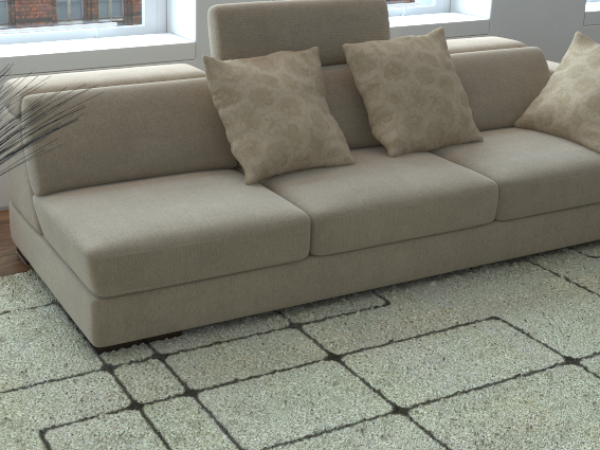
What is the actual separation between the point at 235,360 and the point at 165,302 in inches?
11.0

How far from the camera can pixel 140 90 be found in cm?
331

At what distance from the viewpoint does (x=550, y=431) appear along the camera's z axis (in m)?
2.60

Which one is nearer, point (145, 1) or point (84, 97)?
point (84, 97)

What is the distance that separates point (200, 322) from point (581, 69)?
203 cm

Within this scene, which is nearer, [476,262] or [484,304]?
[484,304]

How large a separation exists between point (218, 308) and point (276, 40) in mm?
1157

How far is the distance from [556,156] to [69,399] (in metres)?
2.12

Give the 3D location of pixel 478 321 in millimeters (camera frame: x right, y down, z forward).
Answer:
(587, 317, 3193)

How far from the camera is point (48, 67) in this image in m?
3.93

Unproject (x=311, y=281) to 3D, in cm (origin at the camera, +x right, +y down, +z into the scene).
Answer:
(4, 19, 316)

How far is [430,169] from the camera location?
350cm

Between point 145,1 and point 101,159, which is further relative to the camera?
point 145,1

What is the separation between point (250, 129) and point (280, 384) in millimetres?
990

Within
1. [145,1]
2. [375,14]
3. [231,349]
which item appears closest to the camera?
[231,349]

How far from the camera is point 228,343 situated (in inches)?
117

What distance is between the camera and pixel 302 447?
2461mm

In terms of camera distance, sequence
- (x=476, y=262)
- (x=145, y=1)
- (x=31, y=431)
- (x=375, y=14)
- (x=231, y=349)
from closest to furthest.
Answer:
(x=31, y=431)
(x=231, y=349)
(x=476, y=262)
(x=375, y=14)
(x=145, y=1)

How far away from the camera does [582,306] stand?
334 centimetres

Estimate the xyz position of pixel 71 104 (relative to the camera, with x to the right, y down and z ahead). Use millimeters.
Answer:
(-789, -417, 3176)

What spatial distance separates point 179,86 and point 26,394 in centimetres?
130

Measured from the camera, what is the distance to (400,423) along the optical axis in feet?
8.50

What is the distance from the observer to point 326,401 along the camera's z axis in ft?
8.77
